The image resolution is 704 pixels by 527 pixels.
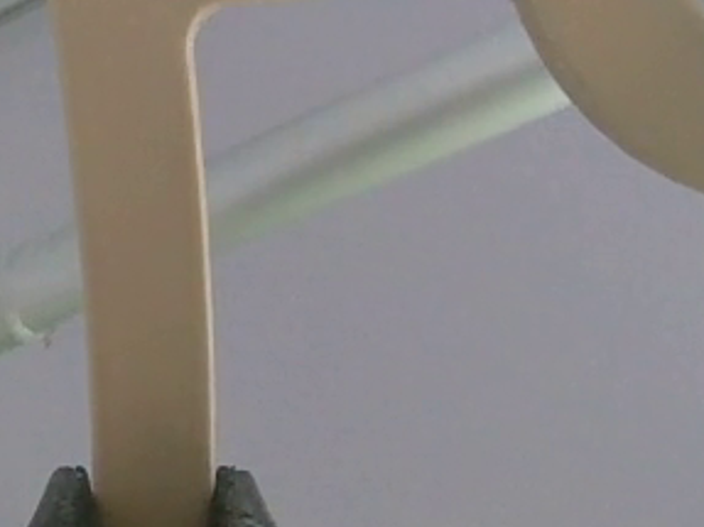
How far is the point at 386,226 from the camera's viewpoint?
0.666m

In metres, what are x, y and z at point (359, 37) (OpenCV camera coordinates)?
(0.001, -0.135, 0.663)

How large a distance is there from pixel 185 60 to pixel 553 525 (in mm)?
595

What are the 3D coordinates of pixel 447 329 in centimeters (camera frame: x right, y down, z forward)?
(5.6, 4.2, 66.6)

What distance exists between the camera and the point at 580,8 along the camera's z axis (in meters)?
0.124

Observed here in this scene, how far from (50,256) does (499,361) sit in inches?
18.15

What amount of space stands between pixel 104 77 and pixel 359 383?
564mm

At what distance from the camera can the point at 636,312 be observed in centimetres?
65.7

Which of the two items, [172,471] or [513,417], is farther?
[513,417]

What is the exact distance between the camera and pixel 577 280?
659mm

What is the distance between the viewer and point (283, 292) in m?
0.673

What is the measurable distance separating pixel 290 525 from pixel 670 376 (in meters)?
0.248

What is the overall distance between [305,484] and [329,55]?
0.270 m

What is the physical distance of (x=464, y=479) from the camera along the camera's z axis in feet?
2.194

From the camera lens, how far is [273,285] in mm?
674

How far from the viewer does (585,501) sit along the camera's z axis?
0.663 meters

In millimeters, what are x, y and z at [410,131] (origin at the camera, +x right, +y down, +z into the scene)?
(11, -27, 227)

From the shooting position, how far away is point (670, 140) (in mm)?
126

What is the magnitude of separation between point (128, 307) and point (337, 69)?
1.836 ft

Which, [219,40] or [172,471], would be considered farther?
[219,40]
